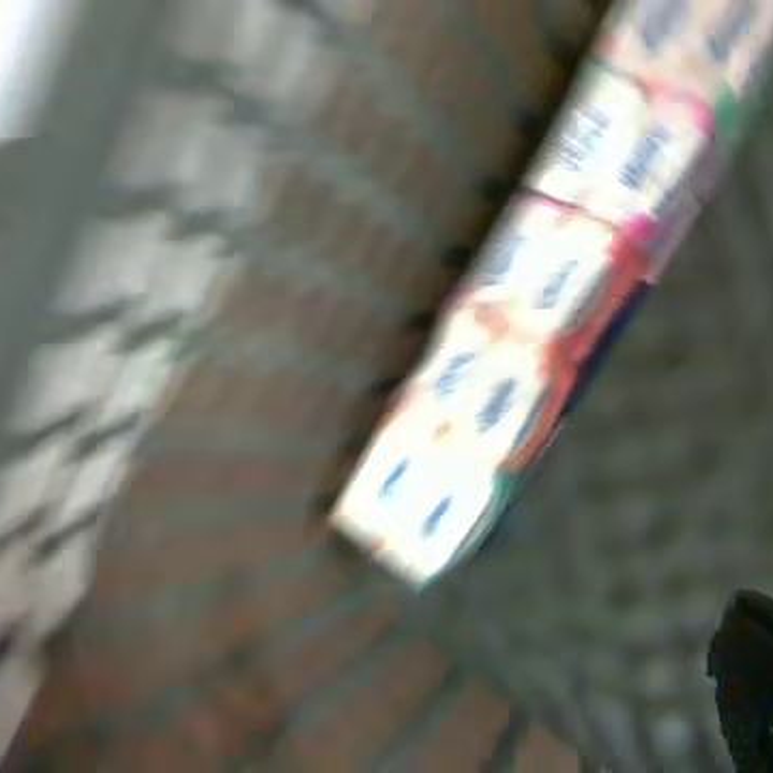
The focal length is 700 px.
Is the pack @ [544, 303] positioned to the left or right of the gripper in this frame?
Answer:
right
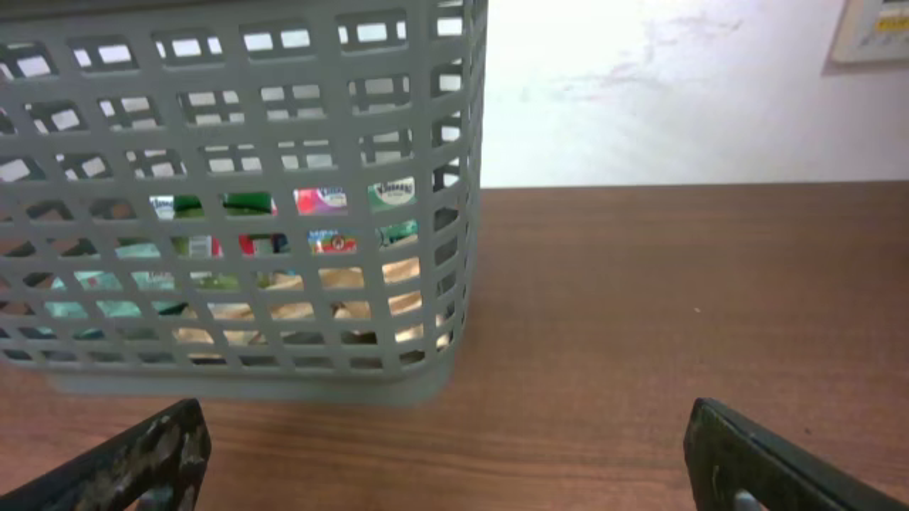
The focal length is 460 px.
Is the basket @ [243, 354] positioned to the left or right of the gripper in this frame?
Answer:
left
